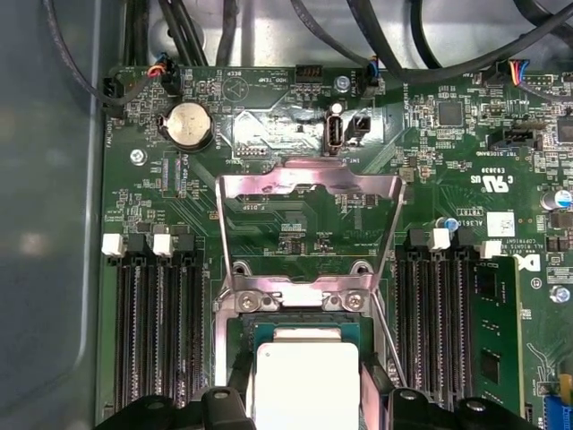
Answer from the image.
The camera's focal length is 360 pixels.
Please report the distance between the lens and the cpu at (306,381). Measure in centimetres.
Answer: About 14.3 cm
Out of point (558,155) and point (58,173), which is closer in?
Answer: Point (58,173)
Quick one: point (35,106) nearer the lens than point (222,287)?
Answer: Yes
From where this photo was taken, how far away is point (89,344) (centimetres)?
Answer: About 15.3 cm
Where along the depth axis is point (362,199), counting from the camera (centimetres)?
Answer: About 16.5 cm
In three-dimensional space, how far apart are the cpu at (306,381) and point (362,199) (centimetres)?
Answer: About 8.2 cm
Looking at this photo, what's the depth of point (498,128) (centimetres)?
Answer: About 16.9 cm
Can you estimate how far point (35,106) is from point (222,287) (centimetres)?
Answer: About 9.8 cm
